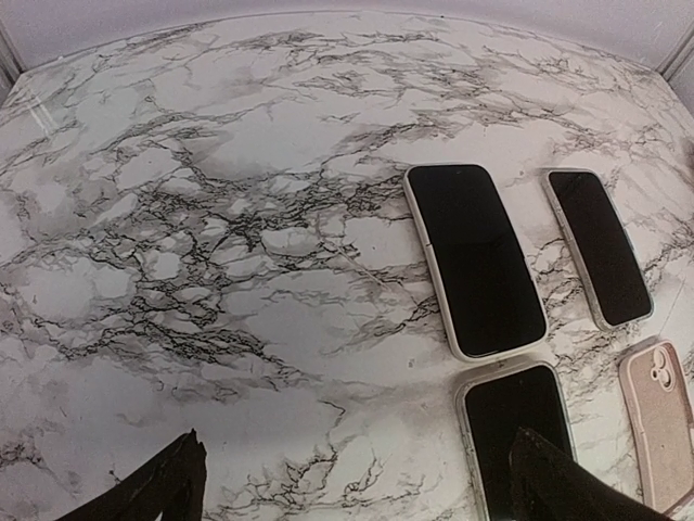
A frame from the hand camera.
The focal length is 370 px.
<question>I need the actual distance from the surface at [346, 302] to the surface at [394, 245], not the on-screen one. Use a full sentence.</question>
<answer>Measured in 3D, the distance from the surface at [346, 302] to the surface at [394, 245] is 5.4 cm.</answer>
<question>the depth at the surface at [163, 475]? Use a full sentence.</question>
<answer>The estimated depth of the surface at [163, 475] from the camera is 7.0 cm.</answer>
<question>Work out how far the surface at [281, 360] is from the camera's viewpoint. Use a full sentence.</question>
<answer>The surface at [281, 360] appears at a camera distance of 21.6 cm.</answer>
